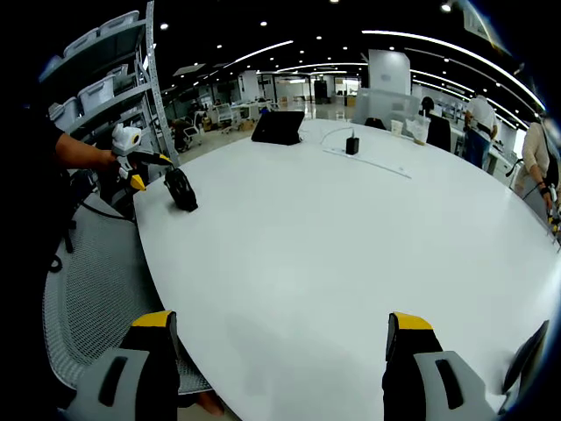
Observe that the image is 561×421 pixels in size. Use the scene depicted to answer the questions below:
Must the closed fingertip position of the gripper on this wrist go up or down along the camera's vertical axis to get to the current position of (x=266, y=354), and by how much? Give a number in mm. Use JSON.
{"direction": "down", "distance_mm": 77}

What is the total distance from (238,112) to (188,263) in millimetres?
4133

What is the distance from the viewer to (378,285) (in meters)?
0.206

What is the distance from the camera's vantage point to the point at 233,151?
63.9 cm

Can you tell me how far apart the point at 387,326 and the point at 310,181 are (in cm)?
32.8

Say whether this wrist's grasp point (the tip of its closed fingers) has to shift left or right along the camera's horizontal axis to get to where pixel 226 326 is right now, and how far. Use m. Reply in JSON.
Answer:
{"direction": "left", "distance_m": 0.069}

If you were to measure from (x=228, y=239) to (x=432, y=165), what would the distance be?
2.189ft

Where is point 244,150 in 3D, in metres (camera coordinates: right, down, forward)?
(-0.135, -0.264, 0.633)

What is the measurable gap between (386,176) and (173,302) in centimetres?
51.0

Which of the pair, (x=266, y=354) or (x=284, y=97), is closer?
(x=266, y=354)

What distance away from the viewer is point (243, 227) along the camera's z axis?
315 millimetres

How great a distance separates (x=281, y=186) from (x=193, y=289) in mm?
277

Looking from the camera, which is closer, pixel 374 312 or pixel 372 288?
pixel 374 312

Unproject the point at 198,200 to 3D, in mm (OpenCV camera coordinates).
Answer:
(-193, -52, 399)

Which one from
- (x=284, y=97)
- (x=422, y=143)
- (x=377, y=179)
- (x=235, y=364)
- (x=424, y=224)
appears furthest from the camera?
(x=284, y=97)

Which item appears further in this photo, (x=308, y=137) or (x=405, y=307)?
(x=308, y=137)

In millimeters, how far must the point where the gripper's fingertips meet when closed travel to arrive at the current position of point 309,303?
88

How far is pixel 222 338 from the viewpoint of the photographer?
17.5 cm

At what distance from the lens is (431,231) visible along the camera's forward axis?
258 millimetres

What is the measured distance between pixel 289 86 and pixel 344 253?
6232 mm

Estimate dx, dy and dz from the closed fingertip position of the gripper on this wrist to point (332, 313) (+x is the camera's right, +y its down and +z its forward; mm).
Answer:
(54, 42, 64)

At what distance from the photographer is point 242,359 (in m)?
0.156

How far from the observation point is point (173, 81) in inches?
148.64

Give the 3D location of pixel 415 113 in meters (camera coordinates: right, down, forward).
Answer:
(0.809, -0.665, 0.765)

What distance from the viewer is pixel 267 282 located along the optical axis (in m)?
0.230

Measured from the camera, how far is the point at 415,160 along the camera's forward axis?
48.9 centimetres

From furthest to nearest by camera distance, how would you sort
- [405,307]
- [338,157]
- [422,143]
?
[422,143], [338,157], [405,307]
